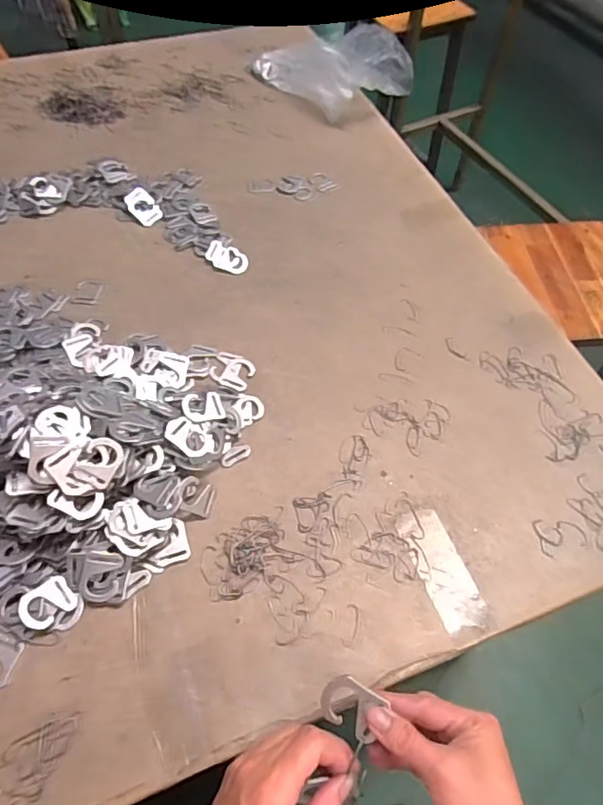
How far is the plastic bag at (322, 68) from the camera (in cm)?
96.1
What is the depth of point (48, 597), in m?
0.478
